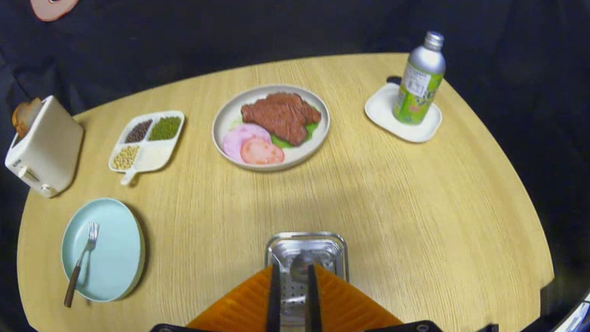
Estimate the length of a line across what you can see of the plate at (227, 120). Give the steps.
Actual size ~ 20.7 cm
Edge pixels: (212, 127), (328, 127)
Size in pixels = 328 - 212 = 116 px
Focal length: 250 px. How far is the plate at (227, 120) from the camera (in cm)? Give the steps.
Depth = focal length * actual size / size in pixels = 250 * 20.7 / 116 = 44.6 cm
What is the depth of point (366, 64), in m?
0.557
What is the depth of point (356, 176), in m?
0.367
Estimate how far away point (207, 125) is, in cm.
47.4
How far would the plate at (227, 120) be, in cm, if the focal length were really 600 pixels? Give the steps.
Depth = focal length * actual size / size in pixels = 600 * 20.7 / 116 = 107.1 cm
